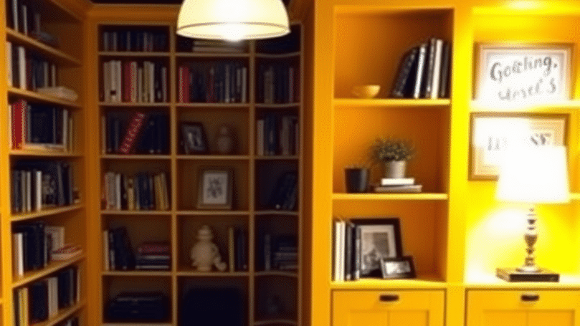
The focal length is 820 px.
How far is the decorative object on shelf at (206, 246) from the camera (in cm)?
498.8
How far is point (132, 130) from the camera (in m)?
4.836
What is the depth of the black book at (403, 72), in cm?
389.3
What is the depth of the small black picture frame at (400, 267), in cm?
403.9
